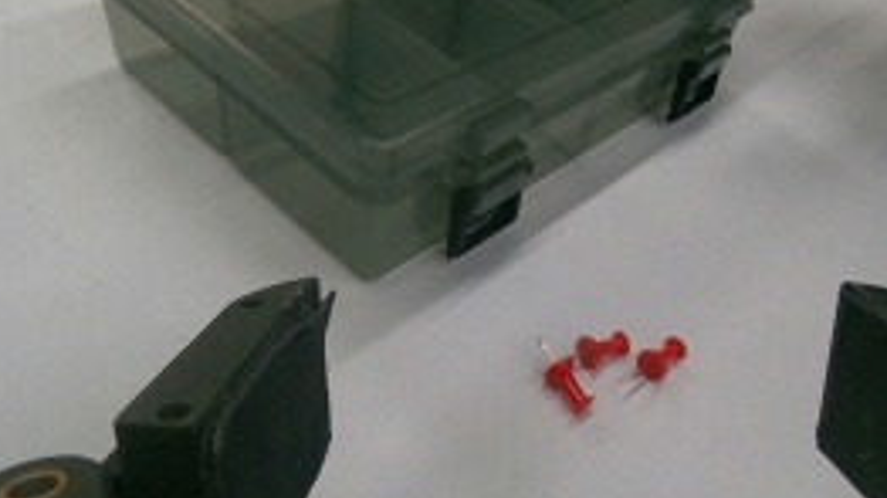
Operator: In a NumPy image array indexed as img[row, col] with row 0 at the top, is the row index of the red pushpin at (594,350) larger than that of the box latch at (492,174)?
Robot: yes
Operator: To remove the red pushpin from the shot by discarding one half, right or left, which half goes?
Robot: right
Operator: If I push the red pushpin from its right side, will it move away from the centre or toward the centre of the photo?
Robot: toward the centre
